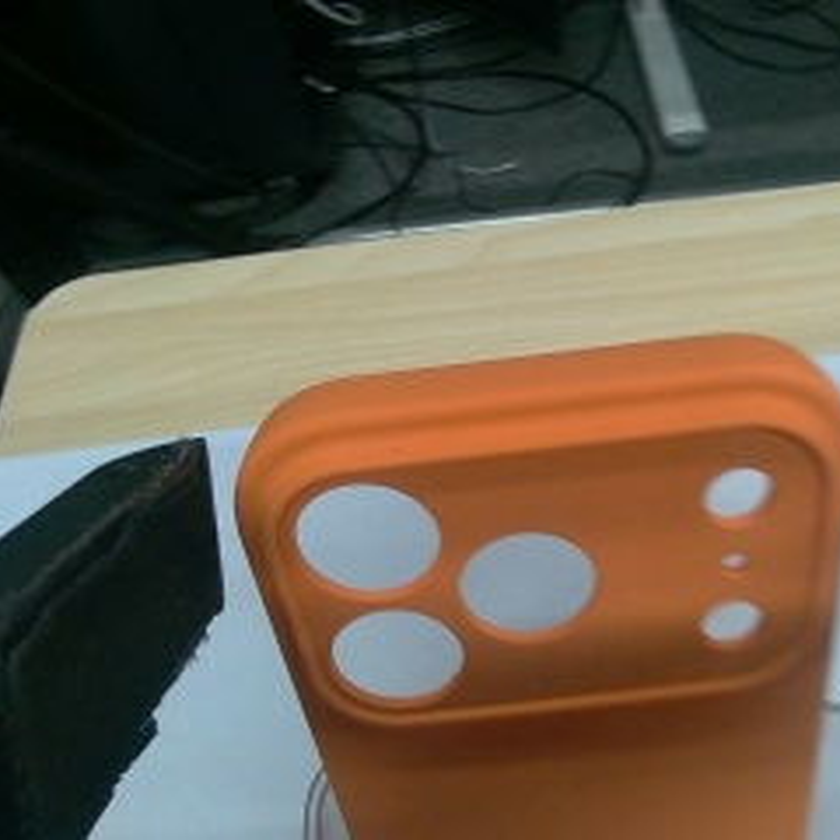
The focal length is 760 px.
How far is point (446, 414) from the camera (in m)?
0.09
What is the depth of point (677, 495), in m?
0.09
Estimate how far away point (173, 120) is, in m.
1.09
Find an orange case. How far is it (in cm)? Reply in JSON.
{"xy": [610, 726], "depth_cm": 10.8}
